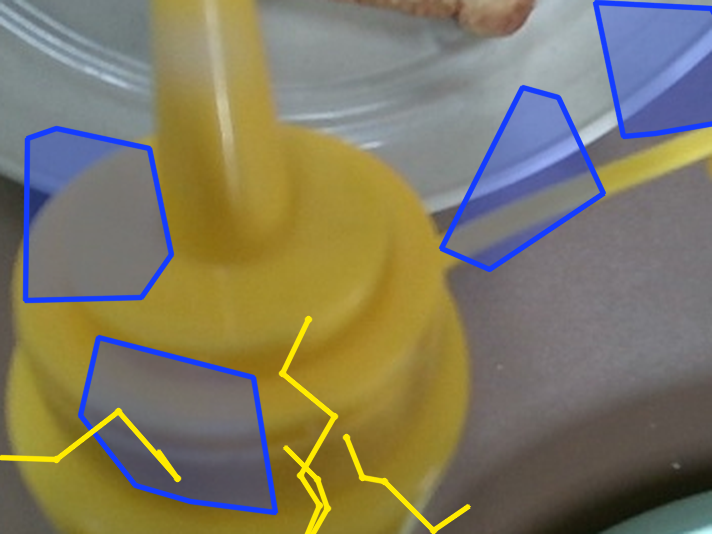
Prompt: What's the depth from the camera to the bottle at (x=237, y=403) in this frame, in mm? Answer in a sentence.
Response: The camera sees the bottle at (x=237, y=403) at a depth of 94 mm.

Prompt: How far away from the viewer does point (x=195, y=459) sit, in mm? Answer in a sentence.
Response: From where the picture was taken, point (x=195, y=459) is about 105 mm away.

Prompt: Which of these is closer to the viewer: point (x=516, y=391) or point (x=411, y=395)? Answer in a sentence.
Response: Comparing point (x=516, y=391) and point (x=411, y=395), the smaller distance from the camera belongs to point (x=411, y=395).

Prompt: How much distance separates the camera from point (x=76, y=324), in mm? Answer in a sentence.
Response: Point (x=76, y=324) is at a depth of 102 mm.

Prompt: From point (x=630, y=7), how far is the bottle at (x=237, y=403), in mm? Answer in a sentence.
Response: The distance of point (x=630, y=7) from the bottle at (x=237, y=403) is about 100 mm.

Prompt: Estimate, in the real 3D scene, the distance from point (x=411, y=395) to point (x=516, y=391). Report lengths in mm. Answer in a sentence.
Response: Measured in 3D, the distance from point (x=411, y=395) to point (x=516, y=391) is 111 mm.

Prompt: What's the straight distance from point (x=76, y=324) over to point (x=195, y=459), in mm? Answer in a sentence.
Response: The Euclidean distance from point (x=76, y=324) to point (x=195, y=459) measures 24 mm.

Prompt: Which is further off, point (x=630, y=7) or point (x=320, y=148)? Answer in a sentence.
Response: Of the pair point (x=630, y=7) and point (x=320, y=148), the one farther out is point (x=630, y=7).

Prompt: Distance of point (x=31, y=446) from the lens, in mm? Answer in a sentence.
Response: Relative to the camera, point (x=31, y=446) sits at a depth of 122 mm.

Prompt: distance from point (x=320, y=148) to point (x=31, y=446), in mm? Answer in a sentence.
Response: From point (x=320, y=148) to point (x=31, y=446) it is 66 mm.

